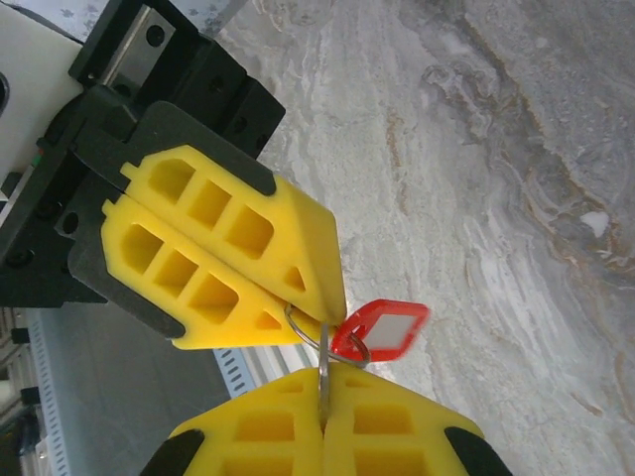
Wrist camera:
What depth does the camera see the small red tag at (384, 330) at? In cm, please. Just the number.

12.1

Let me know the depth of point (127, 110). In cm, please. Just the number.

10.2

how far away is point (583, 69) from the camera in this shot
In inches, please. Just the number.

13.6

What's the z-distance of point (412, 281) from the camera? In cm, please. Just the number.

38.7

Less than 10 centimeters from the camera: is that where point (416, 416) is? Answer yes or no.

yes

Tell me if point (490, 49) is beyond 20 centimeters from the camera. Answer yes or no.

yes

